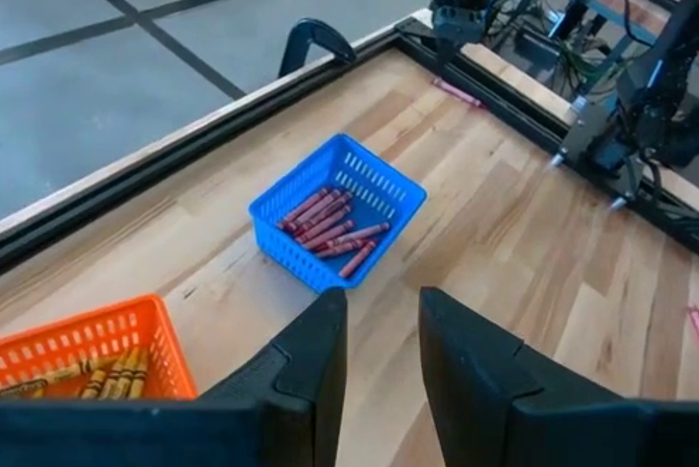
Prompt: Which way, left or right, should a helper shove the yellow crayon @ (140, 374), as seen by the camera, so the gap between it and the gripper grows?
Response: left

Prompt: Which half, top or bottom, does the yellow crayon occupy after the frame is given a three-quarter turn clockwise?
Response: bottom

